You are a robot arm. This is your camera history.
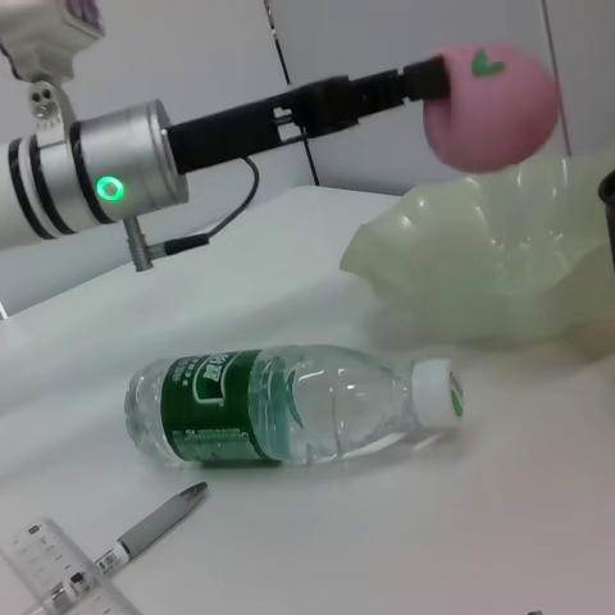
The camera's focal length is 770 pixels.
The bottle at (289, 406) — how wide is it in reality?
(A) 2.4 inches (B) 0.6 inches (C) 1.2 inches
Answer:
(A) 2.4 inches
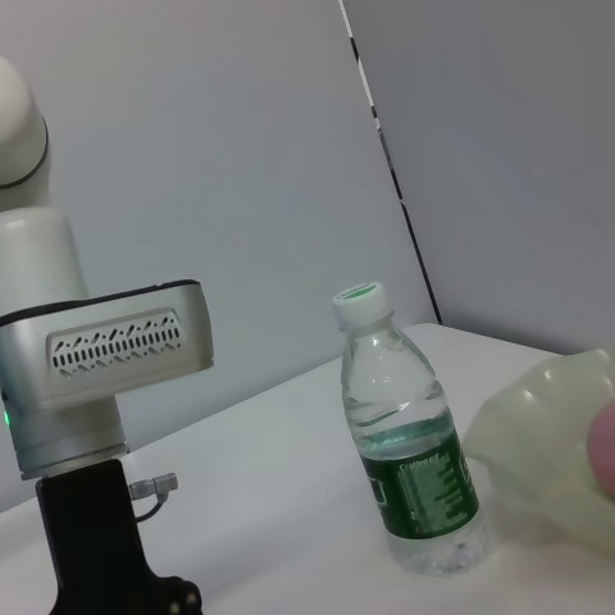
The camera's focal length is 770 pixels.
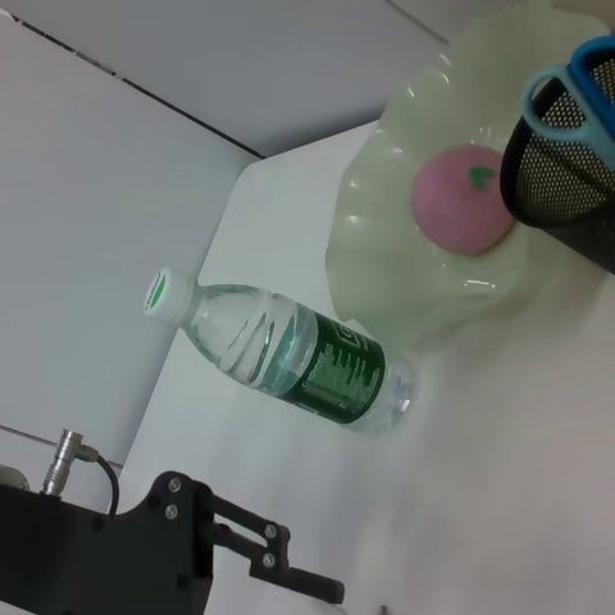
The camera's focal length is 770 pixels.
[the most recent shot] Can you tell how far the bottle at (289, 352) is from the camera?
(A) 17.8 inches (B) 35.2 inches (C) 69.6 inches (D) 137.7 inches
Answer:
(A) 17.8 inches
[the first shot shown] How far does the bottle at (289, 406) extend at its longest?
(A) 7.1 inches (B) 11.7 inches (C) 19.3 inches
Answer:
(A) 7.1 inches
